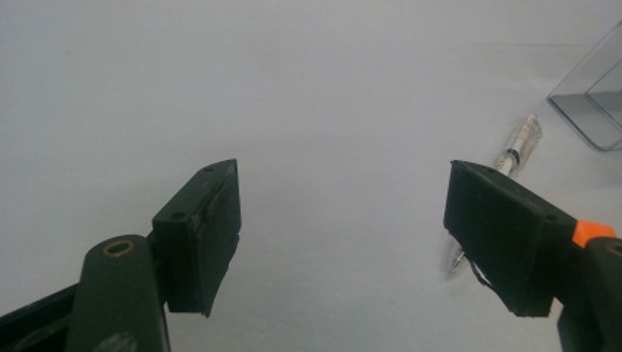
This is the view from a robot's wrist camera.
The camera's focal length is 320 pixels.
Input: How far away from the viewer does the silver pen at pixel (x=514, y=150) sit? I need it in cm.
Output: 19.8 cm
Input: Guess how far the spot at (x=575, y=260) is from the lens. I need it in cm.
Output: 6.6 cm
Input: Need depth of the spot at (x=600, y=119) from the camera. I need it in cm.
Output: 22.5 cm
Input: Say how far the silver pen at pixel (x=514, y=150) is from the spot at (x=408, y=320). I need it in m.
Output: 0.133 m
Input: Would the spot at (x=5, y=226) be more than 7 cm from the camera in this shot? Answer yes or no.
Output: Yes
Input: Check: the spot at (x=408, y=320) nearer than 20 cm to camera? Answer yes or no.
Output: Yes
